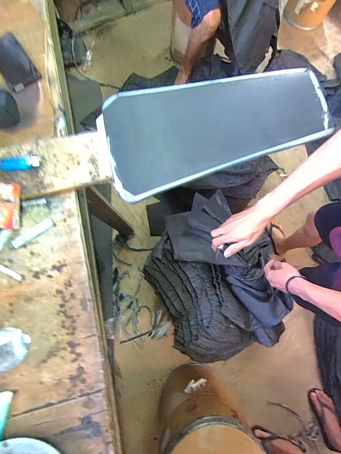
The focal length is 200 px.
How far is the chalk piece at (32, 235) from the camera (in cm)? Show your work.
Edge pixels: (11, 245), (52, 219)
Real size ≈ 9.9 cm
Size in pixels = √((52 - 11)² + (245 - 219)²) = 49 px
Distance from the camera = focal length · real size / size in pixels = 200 · 9.9 / 49 = 40.4 cm
